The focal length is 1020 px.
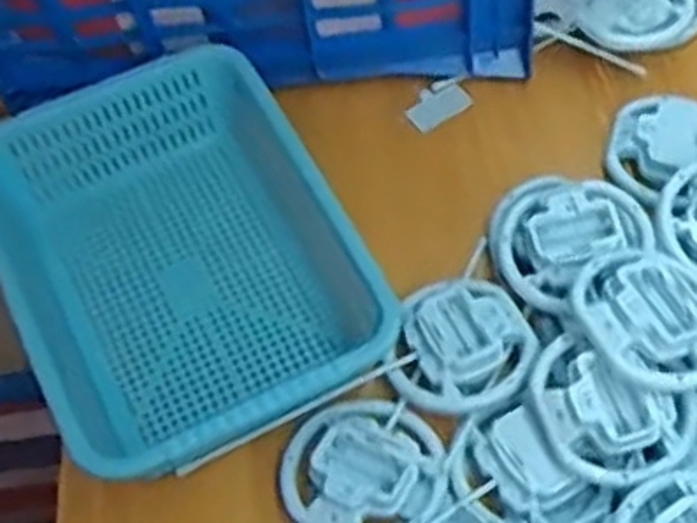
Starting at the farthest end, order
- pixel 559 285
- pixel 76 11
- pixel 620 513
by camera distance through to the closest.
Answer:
pixel 76 11 > pixel 559 285 > pixel 620 513

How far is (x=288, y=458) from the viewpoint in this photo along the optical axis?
667 millimetres

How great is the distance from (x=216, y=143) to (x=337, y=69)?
4.53 inches

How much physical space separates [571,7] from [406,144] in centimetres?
16.9

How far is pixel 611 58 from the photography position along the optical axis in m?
0.821

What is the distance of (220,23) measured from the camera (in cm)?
77.7

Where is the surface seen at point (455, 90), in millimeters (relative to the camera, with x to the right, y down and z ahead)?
(88, -140, 834)

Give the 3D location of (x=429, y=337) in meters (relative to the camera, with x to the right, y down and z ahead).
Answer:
(0.055, 0.052, 0.688)

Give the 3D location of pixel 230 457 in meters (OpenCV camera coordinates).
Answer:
(-0.078, 0.131, 0.679)

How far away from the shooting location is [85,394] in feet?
2.280

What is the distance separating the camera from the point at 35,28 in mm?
773

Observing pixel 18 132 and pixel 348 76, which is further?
pixel 348 76

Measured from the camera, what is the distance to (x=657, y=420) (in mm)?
608

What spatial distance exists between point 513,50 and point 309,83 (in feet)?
0.542

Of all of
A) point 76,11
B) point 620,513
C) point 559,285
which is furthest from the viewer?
point 76,11

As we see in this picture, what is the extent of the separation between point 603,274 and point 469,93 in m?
0.241

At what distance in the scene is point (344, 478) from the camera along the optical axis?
2.091ft

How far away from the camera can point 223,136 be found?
2.592 feet

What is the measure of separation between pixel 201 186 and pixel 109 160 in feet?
0.233

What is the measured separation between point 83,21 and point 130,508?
14.26 inches

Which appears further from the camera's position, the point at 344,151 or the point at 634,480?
the point at 344,151

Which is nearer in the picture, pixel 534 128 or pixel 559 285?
pixel 559 285

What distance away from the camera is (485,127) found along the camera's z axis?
2.690 feet
